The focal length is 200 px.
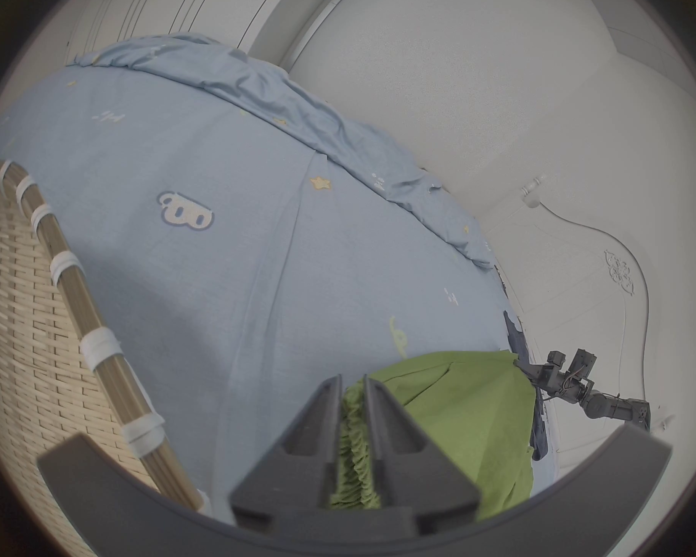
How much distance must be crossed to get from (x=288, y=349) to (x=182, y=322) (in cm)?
7.0

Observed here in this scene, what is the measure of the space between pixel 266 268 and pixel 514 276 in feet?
3.82

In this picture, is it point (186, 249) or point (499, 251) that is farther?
point (499, 251)

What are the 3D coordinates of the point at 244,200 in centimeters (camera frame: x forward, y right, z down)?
(17.3, -10.2, -7.6)

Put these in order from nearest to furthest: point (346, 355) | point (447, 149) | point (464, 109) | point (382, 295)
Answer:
point (346, 355), point (382, 295), point (464, 109), point (447, 149)

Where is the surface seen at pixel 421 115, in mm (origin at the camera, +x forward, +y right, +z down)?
(1029, 482, -1083)

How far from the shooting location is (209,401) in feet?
0.28

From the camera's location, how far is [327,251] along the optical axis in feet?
0.68

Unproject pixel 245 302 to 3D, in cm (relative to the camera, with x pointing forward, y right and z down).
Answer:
(12.8, -7.1, 1.7)

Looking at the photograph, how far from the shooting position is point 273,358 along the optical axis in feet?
0.40

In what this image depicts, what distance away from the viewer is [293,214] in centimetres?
20.4

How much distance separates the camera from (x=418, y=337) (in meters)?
0.23

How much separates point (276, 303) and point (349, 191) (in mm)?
245

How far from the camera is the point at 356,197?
1.055ft

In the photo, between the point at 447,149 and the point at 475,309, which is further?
the point at 447,149

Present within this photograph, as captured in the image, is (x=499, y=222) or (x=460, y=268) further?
(x=499, y=222)

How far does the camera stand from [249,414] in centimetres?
9.3

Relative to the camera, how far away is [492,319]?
0.47 m

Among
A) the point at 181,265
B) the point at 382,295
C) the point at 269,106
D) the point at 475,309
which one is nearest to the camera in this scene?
the point at 181,265

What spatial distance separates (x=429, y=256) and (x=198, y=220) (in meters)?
0.38

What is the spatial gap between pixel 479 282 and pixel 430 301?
1.346 ft

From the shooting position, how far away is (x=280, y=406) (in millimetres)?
106

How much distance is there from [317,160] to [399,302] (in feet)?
0.89
